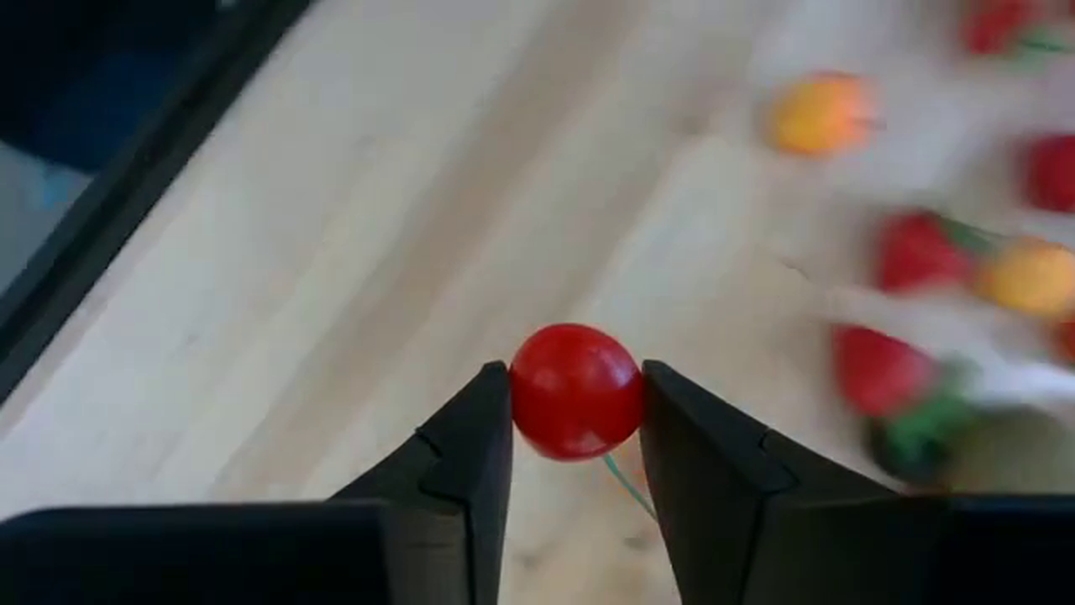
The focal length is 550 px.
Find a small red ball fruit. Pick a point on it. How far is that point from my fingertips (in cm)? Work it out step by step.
Where the fingertips would meet: at (585, 394), depth ≈ 10.9 cm
Small red ball fruit: at (576, 377), depth ≈ 9.2 cm
Forward = object depth - fingertip depth = 9.2 - 10.9 = -1.7 cm
Right of the fingertips ≈ -0.3 cm
Down from the fingertips ≈ -0.6 cm
Total distance = √(forward² + right² + down²) = √((-1.7)² + (-0.3)² + (-0.6)²) = 1.8 cm
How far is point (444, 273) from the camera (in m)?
0.20
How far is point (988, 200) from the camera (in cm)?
22.8
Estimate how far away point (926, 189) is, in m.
0.22
